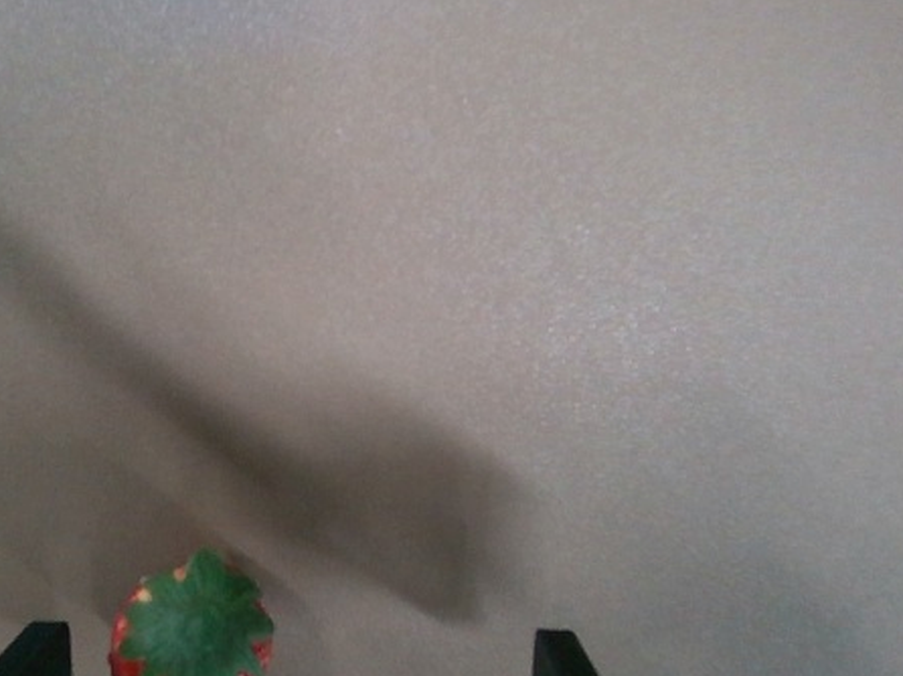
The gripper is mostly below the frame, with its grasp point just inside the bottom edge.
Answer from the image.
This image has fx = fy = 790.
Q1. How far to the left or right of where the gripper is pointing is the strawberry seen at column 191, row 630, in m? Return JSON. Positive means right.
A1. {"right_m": -0.020}

